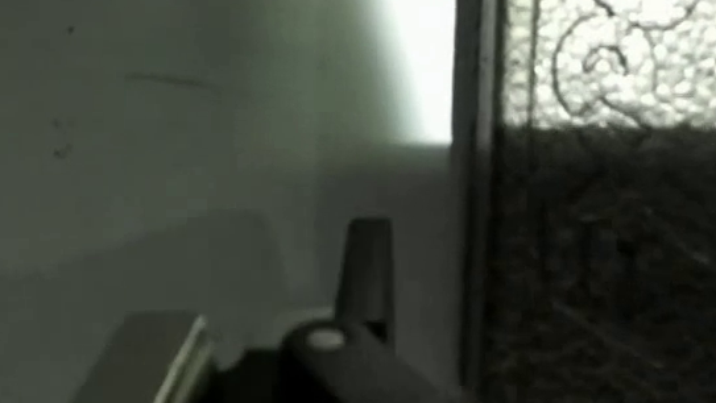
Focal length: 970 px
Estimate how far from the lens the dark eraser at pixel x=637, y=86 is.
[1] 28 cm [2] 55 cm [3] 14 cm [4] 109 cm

[3]

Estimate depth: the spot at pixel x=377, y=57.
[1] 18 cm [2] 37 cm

[1]

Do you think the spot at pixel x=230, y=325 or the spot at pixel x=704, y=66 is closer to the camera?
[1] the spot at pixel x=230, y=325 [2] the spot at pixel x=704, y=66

[2]

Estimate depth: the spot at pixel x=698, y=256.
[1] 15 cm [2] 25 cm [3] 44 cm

[1]

